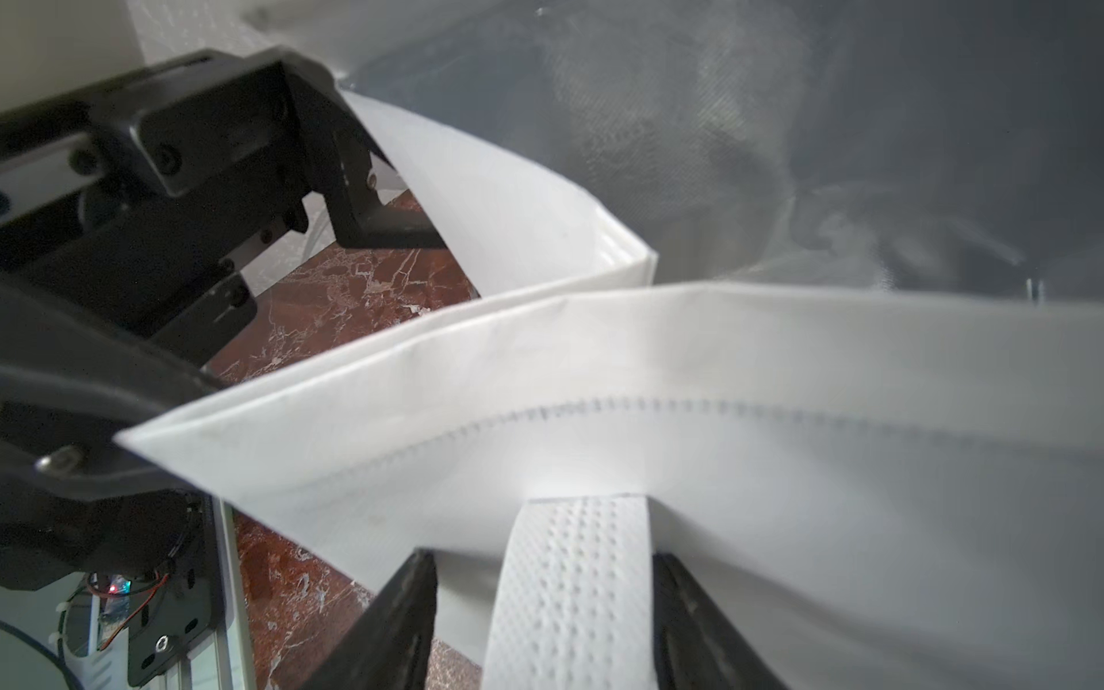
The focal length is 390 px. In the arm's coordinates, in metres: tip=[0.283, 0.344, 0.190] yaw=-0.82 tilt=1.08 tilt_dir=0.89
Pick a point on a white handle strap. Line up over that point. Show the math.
White handle strap: pixel (571, 585)
Where the gripper would land: (542, 569)
Error right in the picture ~ 0.012 m
Error up in the picture ~ -0.006 m
Picture right, in the arm's axes = (cos(yaw), sin(yaw)) = (cos(-0.82), sin(-0.82)) = (0.682, -0.731)
Picture up, in the arm's axes = (-sin(yaw), cos(yaw)) = (0.731, 0.682)
Move = error right * picture right + error up * picture up = 0.012 * (0.682, -0.731) + (-0.006) * (0.731, 0.682) = (0.004, -0.013) m
Target = tip + move = (0.283, 0.344) + (0.004, -0.013) = (0.287, 0.331) m
Length of the move = sqrt(0.004**2 + (-0.013)**2) = 0.014 m
Lined up already (within 0.02 m)? 0.014 < 0.02, so yes
